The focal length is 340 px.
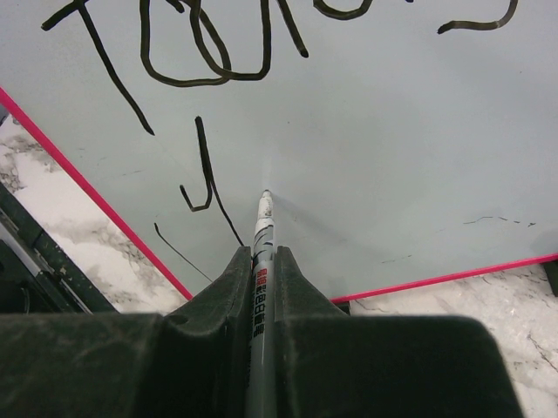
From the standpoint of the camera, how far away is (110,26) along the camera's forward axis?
0.441 ft

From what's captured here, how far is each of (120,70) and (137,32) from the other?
18 mm

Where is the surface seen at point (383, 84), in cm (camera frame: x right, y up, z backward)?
(4.5, 5.6, -15.2)

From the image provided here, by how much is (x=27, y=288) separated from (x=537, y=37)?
0.47 metres

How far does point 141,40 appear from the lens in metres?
0.14

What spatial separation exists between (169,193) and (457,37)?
0.16 metres

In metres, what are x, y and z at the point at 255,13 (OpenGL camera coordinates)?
(-0.010, 0.077, -0.133)

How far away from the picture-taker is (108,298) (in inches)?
13.44

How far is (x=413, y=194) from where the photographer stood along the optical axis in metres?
0.19

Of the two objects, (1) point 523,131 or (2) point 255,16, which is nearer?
(2) point 255,16

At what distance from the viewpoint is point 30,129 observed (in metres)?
0.16

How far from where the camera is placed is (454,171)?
0.596 feet

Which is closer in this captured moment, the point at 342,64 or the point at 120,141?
the point at 342,64

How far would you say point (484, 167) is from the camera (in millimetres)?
180

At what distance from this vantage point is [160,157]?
17.4 centimetres

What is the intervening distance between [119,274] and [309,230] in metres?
0.23

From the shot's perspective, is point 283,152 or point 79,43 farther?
point 283,152
